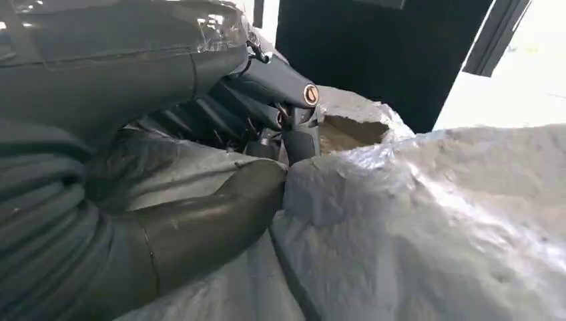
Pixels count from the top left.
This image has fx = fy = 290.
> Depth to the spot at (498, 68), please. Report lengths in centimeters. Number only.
163.9
